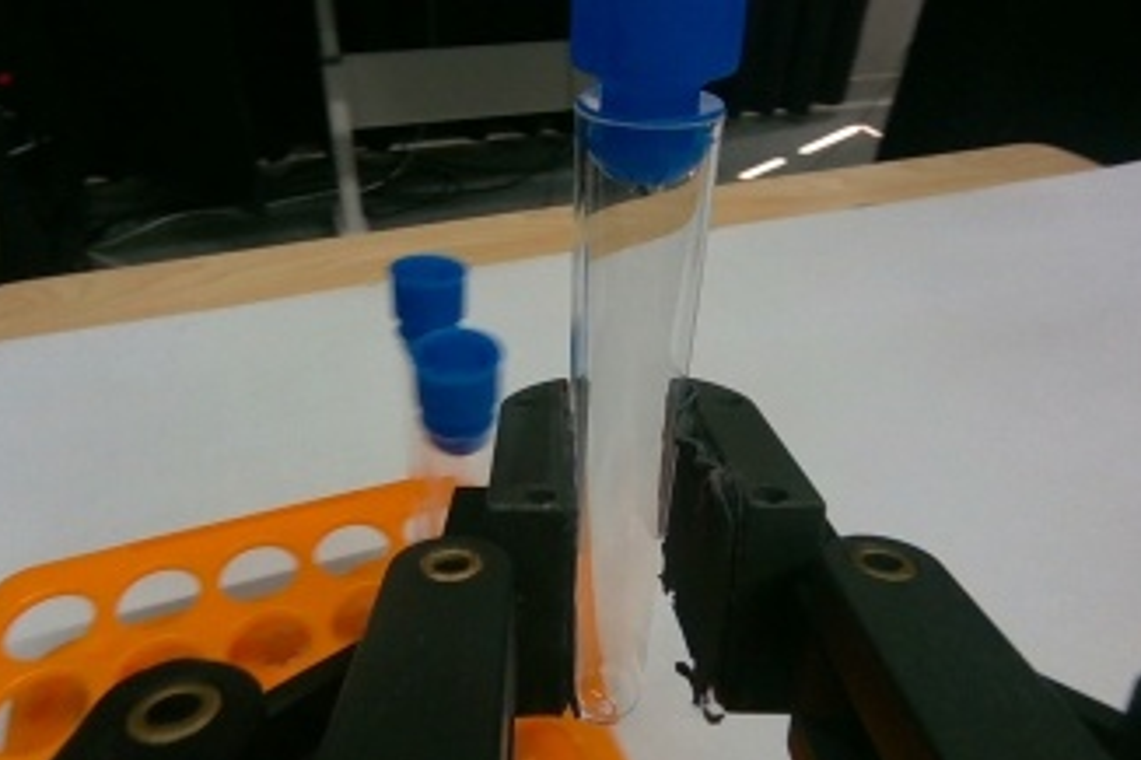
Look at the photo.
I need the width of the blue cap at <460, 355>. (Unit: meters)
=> 0.013 m.
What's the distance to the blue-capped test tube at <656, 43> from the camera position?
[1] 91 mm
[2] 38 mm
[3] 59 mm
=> 3
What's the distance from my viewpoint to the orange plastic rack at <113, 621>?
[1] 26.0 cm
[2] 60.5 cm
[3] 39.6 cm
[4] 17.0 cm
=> 4
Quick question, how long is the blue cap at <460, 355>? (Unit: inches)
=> 0.9 in.
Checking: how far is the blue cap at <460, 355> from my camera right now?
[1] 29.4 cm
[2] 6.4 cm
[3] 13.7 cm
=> 3
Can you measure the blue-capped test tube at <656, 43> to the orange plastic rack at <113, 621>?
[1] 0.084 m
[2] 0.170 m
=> 2
